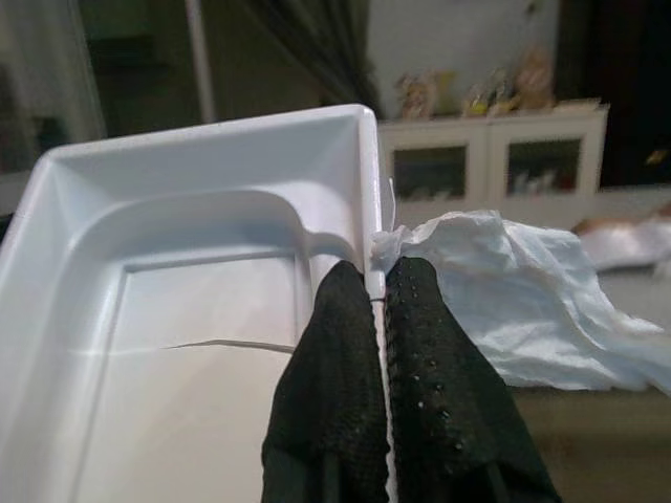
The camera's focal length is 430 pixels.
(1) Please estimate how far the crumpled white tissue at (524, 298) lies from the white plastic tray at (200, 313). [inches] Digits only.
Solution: 3.4
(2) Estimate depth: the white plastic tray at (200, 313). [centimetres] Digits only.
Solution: 12.3
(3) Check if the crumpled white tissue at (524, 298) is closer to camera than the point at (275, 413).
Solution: nope
